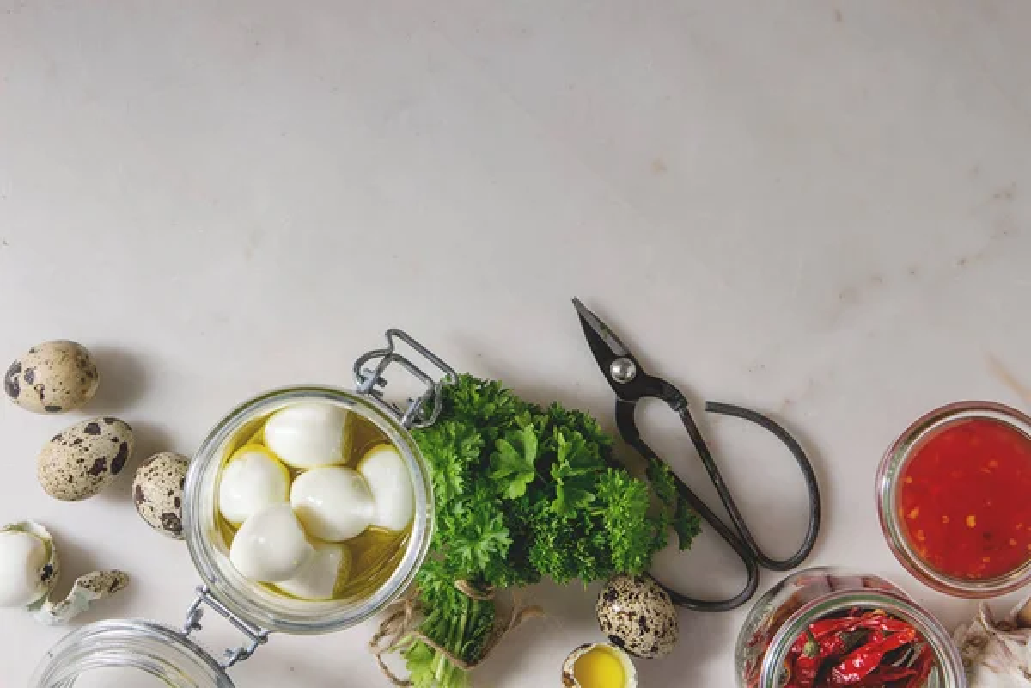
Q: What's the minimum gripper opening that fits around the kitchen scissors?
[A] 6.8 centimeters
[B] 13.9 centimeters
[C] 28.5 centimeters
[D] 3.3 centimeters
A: [A] 6.8 centimeters
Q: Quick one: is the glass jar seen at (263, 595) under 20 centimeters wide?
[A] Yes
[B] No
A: [A] Yes
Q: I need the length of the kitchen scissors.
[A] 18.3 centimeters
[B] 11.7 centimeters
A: [B] 11.7 centimeters
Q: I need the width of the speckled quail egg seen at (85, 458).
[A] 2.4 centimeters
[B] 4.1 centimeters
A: [A] 2.4 centimeters
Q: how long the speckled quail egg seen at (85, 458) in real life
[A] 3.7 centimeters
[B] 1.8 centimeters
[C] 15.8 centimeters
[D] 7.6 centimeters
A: [A] 3.7 centimeters
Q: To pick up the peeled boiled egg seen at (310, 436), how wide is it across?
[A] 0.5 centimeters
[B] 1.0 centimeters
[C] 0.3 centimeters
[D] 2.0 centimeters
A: [D] 2.0 centimeters
